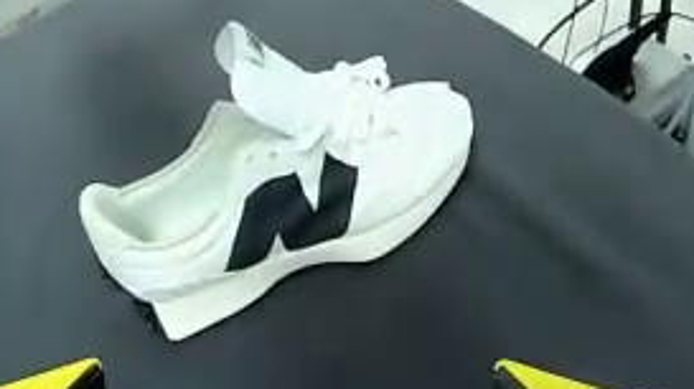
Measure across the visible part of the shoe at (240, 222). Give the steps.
True span ≈ 24.6 cm
Opposite edges: (158, 317), (382, 60)
Span in the image = √((382 - 158)² + (317 - 60)²) = 341 px
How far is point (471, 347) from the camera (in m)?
0.310
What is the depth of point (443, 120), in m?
0.382
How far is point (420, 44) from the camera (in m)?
0.541
